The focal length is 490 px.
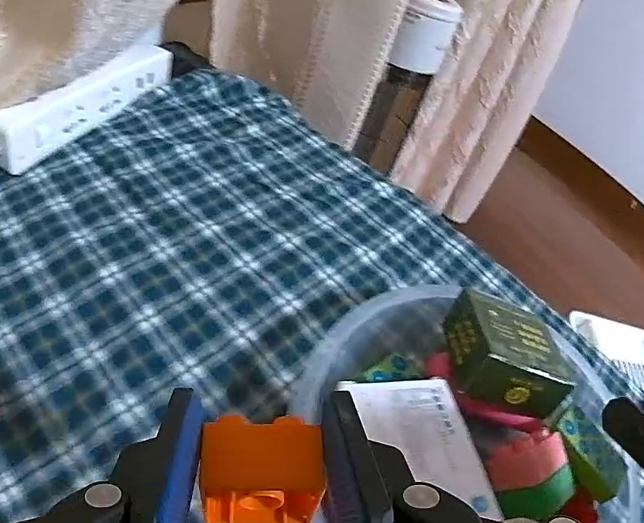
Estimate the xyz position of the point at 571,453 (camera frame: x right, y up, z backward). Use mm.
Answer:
(145, -106, -236)

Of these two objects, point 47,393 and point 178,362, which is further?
point 178,362

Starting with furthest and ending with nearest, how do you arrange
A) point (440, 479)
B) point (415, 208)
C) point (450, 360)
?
point (415, 208) → point (450, 360) → point (440, 479)

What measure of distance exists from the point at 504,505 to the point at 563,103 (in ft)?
8.307

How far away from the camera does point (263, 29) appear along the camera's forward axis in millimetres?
529

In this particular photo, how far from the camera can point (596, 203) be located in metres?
2.280

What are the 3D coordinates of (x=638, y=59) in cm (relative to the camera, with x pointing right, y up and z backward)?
(158.1, 97.9, -186.8)

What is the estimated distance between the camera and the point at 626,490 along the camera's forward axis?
0.234m

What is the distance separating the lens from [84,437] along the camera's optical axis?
204 mm

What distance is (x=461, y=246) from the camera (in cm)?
38.4

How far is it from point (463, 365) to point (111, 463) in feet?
0.611

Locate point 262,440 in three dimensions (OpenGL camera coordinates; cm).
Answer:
(-1.4, -4.6, -11.9)

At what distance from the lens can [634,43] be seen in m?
1.844

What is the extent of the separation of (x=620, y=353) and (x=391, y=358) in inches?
18.74

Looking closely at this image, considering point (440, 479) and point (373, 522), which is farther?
point (440, 479)

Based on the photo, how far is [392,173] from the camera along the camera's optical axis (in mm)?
1000

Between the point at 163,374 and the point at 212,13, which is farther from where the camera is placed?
the point at 212,13

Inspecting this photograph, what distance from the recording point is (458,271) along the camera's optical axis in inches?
14.30

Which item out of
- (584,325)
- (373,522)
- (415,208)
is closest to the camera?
(373,522)

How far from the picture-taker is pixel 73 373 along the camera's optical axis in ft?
0.738

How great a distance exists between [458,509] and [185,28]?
0.547m

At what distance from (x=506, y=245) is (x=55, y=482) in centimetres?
176.1

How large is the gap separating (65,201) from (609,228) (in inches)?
96.76
